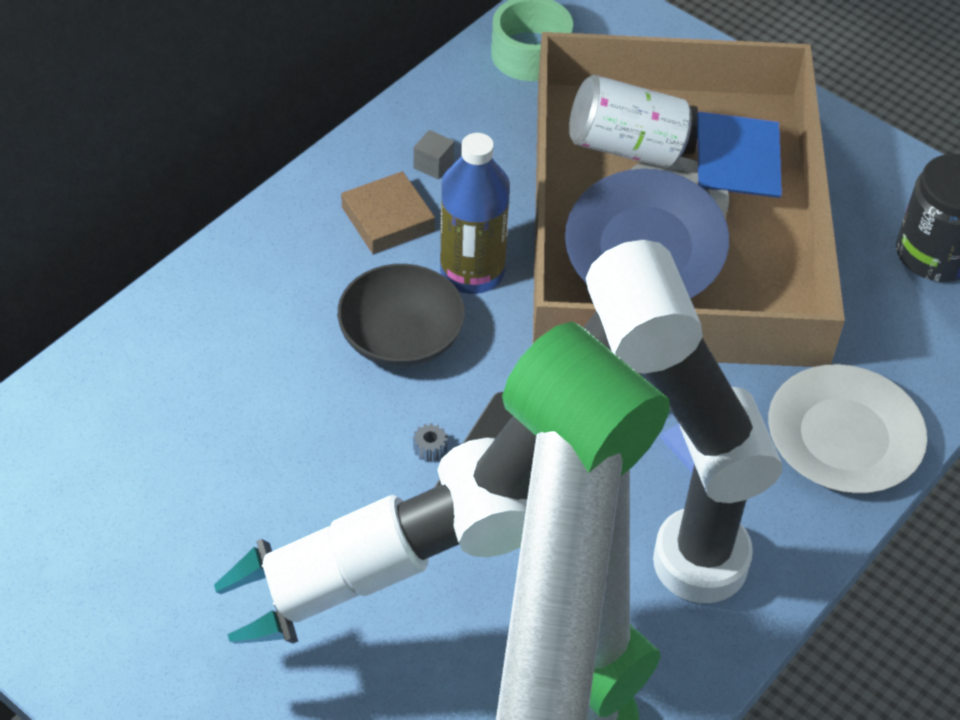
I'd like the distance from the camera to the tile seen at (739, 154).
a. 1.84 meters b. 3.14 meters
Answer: a.
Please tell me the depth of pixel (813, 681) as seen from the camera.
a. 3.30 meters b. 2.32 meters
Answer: b.
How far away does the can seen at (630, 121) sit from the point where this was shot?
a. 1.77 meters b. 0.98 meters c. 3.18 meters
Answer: a.
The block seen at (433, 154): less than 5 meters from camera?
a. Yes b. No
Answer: a.
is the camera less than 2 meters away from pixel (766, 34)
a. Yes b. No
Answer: b.
